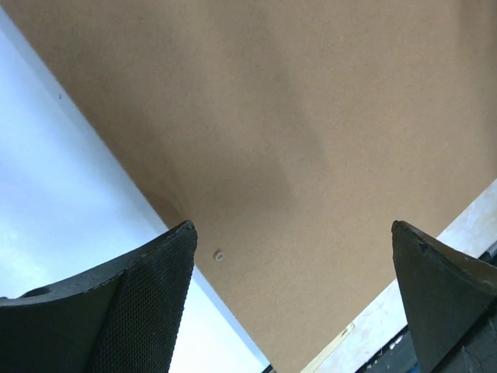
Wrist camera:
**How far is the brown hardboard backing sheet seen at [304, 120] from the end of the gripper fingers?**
Roughly 64 mm

